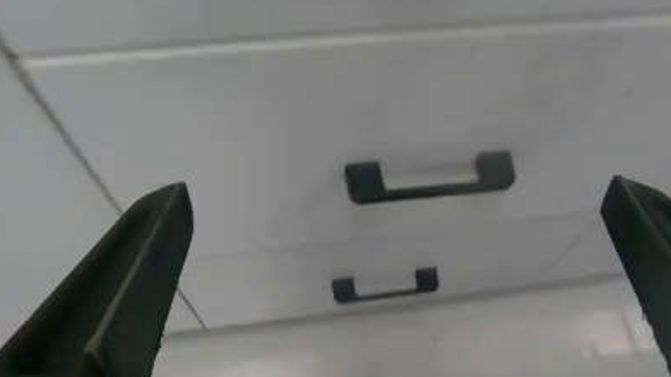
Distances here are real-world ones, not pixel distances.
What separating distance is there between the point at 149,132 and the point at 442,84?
0.160 m

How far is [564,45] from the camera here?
0.289 metres

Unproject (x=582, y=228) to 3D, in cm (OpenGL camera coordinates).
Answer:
(24.2, -4.0, -53.1)

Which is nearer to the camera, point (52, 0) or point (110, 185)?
point (52, 0)

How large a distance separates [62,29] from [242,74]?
0.078 meters

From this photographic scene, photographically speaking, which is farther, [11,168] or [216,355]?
[216,355]

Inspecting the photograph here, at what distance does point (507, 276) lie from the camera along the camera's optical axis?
0.624m

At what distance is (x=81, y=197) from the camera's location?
349mm

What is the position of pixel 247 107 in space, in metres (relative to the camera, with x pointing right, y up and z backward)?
(-0.046, 0.042, -0.297)

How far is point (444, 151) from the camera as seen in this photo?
36.4cm

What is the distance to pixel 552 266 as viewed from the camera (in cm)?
62.1

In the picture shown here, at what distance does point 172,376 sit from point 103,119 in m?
0.492

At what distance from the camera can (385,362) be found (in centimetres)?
71.0

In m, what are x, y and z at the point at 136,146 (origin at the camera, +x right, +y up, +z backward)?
(-0.110, 0.023, -0.312)

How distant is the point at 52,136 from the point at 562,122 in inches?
11.77

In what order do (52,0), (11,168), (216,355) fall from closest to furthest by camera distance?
(52,0) < (11,168) < (216,355)

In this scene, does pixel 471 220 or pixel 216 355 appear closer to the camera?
pixel 471 220

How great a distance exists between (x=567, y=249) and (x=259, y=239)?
0.336 meters

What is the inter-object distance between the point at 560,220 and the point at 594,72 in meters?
0.219

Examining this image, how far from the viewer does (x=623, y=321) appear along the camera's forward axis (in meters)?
0.753

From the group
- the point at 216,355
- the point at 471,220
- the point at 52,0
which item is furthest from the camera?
the point at 216,355

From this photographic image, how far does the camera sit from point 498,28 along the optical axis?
0.274 meters

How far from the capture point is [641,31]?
0.947 ft
